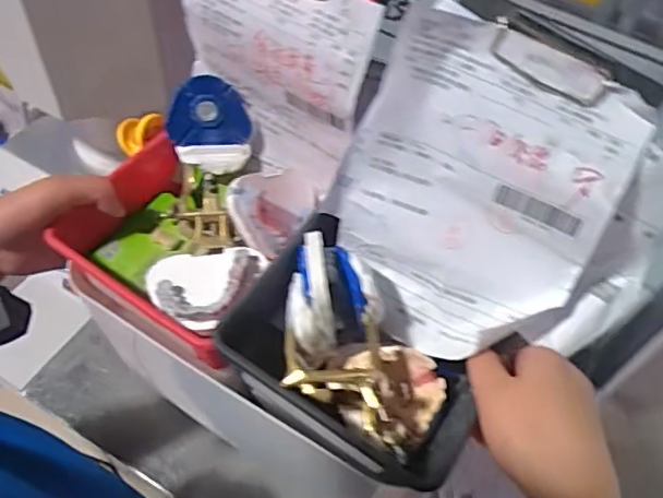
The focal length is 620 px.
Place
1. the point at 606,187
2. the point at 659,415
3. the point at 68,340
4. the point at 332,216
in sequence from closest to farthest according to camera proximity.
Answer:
1. the point at 606,187
2. the point at 332,216
3. the point at 659,415
4. the point at 68,340

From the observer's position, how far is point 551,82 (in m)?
0.345

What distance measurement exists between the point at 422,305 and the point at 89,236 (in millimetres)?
242

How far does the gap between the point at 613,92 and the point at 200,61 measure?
296 mm

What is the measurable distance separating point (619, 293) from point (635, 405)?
0.418m

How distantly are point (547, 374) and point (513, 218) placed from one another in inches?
3.63

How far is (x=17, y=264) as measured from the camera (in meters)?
0.436

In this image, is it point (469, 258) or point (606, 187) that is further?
point (469, 258)

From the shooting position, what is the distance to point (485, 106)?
35.8 centimetres

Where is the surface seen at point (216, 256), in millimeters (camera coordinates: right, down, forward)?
(-82, 5, 444)

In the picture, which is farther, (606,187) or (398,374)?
(398,374)

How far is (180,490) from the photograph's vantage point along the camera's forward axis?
729 millimetres

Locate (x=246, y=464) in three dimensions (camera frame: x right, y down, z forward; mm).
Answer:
(-98, 250, 725)

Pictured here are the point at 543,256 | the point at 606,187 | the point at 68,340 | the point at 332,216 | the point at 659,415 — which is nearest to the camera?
the point at 606,187

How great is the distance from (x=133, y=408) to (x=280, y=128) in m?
0.474

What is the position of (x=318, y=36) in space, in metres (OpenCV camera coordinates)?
(-0.008, -0.137, 0.404)

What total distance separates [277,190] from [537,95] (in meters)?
0.226

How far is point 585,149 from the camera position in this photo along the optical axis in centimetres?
34.1

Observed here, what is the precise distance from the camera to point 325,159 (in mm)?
479

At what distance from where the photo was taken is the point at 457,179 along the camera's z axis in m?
0.382

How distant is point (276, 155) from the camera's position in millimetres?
507

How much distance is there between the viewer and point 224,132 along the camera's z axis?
487 mm

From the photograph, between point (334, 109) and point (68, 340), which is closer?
point (334, 109)
